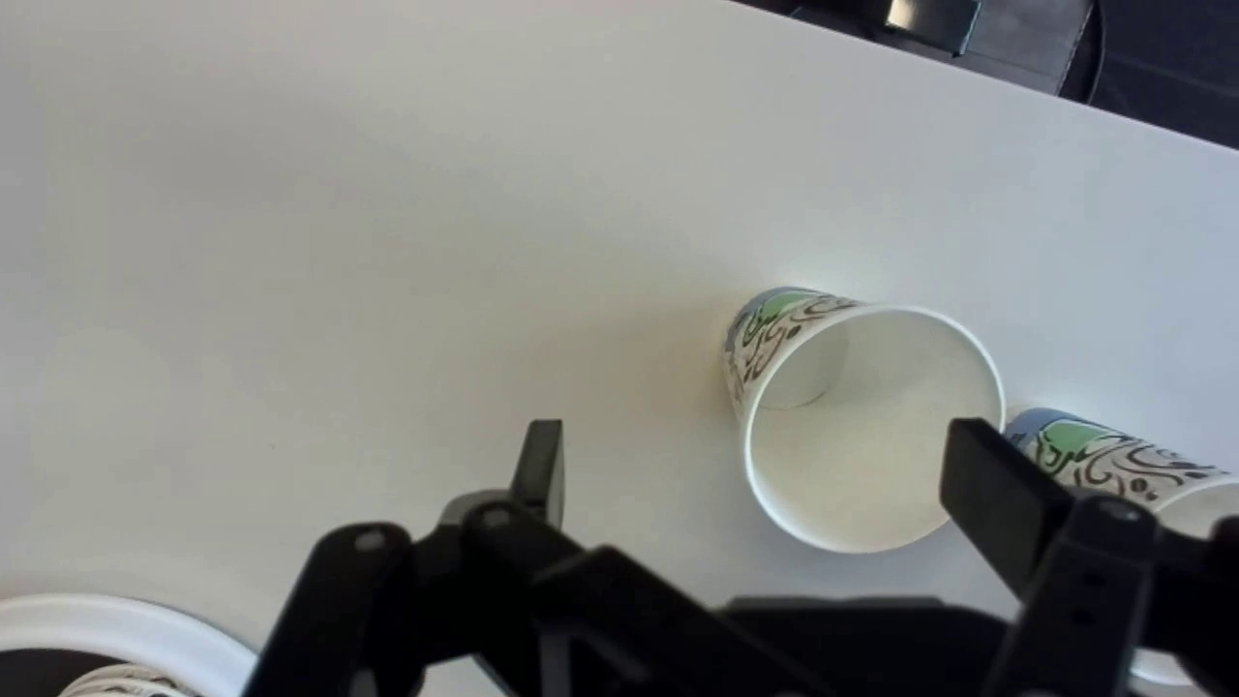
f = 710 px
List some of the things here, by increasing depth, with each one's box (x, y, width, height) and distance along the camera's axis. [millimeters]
white patterned paper cup: [1005, 408, 234, 277]; 251 mm
white patterned paper cup: [723, 288, 281, 265]; 328 mm
white round plate: [0, 594, 256, 103]; 337 mm

